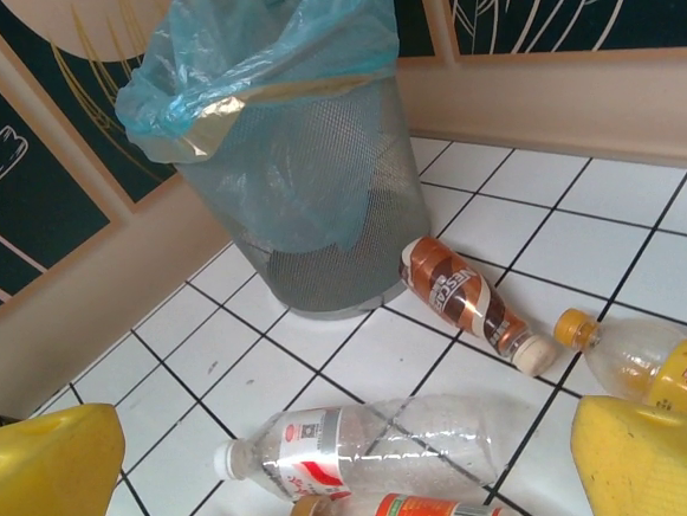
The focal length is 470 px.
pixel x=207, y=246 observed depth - 781 mm.
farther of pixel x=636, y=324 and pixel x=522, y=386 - Pixel x=522, y=386.
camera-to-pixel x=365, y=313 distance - 513 mm.
